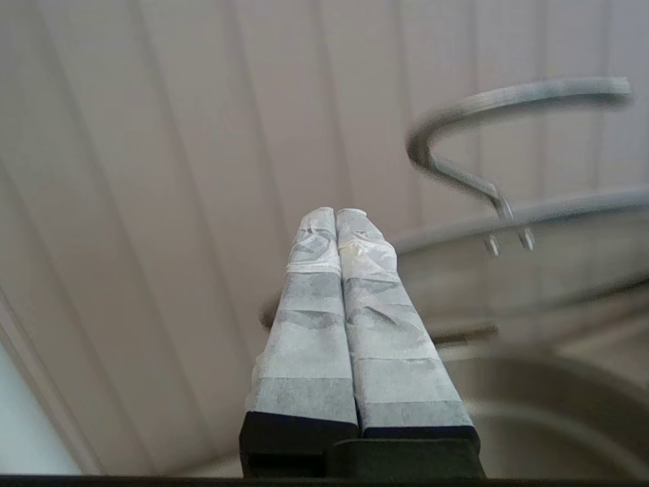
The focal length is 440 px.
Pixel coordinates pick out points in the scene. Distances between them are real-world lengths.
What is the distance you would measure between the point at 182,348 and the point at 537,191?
44.1 cm

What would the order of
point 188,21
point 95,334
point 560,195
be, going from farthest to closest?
1. point 560,195
2. point 95,334
3. point 188,21

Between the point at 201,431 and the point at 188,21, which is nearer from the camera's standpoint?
the point at 188,21

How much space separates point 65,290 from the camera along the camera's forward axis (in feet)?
1.387

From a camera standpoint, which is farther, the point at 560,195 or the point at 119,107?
the point at 560,195

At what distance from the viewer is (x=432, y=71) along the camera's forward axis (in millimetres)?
442

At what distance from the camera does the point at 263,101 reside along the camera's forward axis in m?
0.411

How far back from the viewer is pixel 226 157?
1.375 feet

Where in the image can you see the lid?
(574, 230)

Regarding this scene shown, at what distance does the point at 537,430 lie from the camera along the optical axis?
46.1cm

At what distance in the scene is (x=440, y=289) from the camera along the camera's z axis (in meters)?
0.529

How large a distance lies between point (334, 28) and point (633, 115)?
362mm

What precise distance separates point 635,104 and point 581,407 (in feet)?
1.114

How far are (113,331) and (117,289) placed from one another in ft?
0.162

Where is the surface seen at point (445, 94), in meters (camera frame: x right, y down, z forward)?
(0.122, -0.150, 0.455)

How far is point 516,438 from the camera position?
466 millimetres

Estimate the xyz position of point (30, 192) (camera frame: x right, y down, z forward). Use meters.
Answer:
(-0.267, -0.046, 0.385)

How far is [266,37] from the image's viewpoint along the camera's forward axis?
1.288ft
